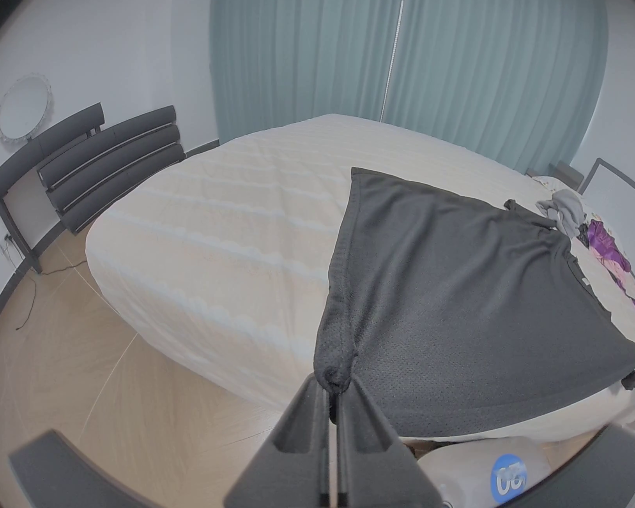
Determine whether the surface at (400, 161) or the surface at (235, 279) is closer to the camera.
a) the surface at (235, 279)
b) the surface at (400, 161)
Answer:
a
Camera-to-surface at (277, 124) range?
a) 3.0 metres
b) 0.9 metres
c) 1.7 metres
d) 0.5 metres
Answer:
c
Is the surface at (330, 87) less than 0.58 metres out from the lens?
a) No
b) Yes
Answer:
a
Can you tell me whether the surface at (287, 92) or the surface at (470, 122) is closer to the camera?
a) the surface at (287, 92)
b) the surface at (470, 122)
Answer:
b
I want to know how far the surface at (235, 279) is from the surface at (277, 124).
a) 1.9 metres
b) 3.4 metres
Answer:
a
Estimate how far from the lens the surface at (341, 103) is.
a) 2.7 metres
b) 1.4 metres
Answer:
b
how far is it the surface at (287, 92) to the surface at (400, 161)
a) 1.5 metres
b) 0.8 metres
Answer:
a
